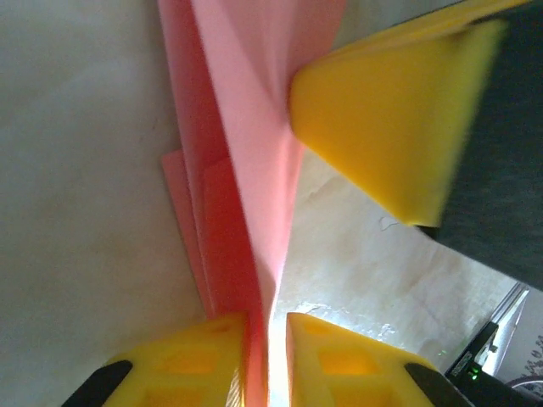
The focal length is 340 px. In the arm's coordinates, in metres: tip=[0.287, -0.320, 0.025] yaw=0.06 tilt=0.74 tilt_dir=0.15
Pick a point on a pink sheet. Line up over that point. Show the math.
Pink sheet: pixel (236, 51)
Spot straight below the gripper: (262, 323)
Offset right in the picture ≈ -0.004 m
Offset up in the picture ≈ 0.070 m
Picture right, in the arm's axes = (cos(yaw), sin(yaw)) = (cos(0.06), sin(0.06)) = (0.998, 0.060)
Picture up, in the arm's axes = (-sin(yaw), cos(yaw)) = (-0.060, 0.998)
Move = offset right × picture right + offset up × picture up = -0.004 × (0.998, 0.060) + 0.070 × (-0.060, 0.998) = (-0.008, 0.070) m
New position = tip + move = (0.287, -0.320) + (-0.008, 0.070) = (0.279, -0.250) m
Length of the move = √((-0.008)² + 0.070²) = 0.070 m
Lined up to begin with (within 0.02 m)? 0.070 ≥ 0.02, so no
